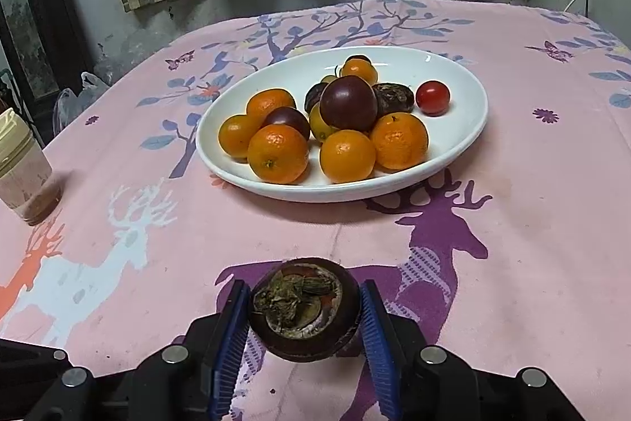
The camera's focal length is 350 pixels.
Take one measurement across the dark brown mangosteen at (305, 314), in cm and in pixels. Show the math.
Actual size ≈ 3.5 cm
Endpoints: (305, 258), (305, 362)
Size in the image = 362 - 258 = 104 px
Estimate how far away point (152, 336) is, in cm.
19.1
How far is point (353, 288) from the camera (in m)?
0.114
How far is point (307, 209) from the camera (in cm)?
24.1
